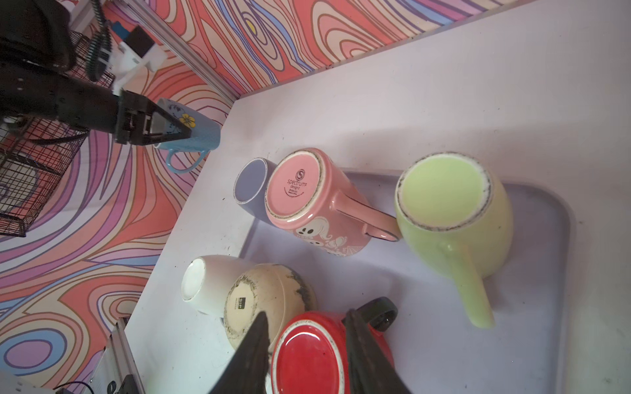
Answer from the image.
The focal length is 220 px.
> Would 'it's to the left of the red mug at pixel <310, 359>' be a correct hint for locating the handle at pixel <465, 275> in this photo?
No.
> Coming at the green mug at pixel <452, 203> from the side opposite the red mug at pixel <310, 359>: is that the left or right in the camera image?
Right.
> Tracing a straight line with your finger from the blue mug at pixel <202, 142> toward the handle, do you move left or right?
Right.
> Scanning the photo from top to bottom, which of the handle or the red mug at pixel <310, 359> would you reach last?
The red mug.
> If a push sent the green mug at pixel <452, 203> sliding away from the blue mug at pixel <202, 142>, which direction would it head from the camera's viewpoint, right or left?
Right.
